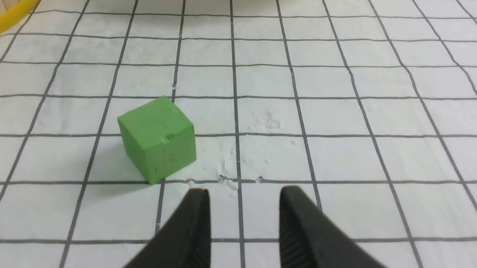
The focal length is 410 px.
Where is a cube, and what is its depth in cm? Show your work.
Location: (156, 127)
Edge pixels: (141, 106), (178, 170)
Span in the image = √((178 - 141)² + (170 - 106)²) = 74 px
True span ≈ 4.8 cm
Depth = focal length × true span / span in the image = 410 × 4.8 / 74 = 26.6 cm
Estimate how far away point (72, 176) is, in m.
0.269
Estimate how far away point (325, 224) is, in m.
0.094
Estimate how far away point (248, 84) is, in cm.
34.0
